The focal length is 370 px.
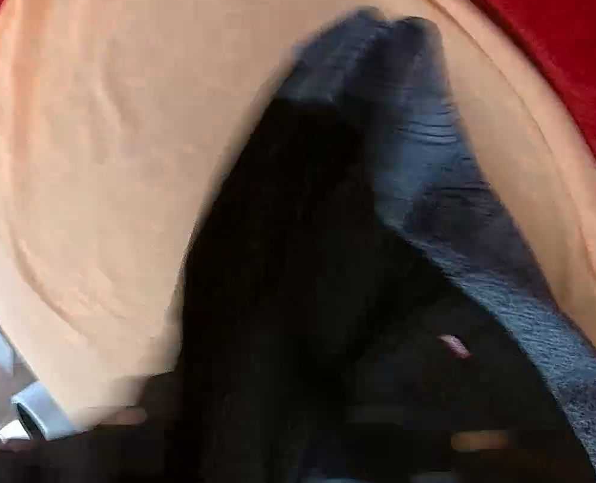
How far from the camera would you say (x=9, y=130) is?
176 millimetres

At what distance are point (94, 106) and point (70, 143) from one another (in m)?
0.026

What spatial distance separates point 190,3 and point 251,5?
0.031m

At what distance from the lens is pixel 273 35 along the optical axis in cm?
13.8

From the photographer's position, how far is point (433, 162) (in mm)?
115

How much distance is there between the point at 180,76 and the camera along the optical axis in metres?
0.149

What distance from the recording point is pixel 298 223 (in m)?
0.122

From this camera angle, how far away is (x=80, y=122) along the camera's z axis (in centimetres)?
16.4

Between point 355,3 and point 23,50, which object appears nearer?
point 355,3

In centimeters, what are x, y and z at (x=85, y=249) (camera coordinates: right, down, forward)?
(-11.5, 0.4, 17.8)

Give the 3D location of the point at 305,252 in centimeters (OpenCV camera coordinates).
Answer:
(0.2, 0.4, 12.2)

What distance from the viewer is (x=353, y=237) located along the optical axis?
0.399 ft

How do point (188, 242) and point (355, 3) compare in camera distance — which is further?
point (188, 242)

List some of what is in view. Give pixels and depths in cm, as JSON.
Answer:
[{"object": "peach cloth", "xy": [131, 87], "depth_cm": 15.5}, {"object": "pants", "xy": [298, 266], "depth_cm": 12.2}]

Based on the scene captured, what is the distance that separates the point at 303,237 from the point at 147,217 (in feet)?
0.282

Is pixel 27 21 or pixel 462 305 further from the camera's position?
pixel 27 21

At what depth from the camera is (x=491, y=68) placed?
119 mm
